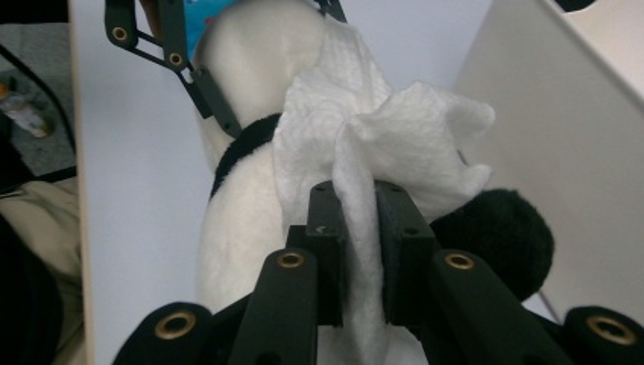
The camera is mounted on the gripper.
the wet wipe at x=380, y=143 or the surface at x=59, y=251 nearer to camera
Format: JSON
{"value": "wet wipe at x=380, y=143"}

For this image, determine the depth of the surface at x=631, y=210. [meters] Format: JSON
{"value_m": 0.162}

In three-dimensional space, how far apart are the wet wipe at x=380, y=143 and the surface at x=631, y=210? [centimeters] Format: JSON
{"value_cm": 15.6}

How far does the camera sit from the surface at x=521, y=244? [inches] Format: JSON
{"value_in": 3.2}

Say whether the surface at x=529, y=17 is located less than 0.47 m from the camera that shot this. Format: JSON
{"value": true}

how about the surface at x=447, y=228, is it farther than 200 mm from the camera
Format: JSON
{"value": false}

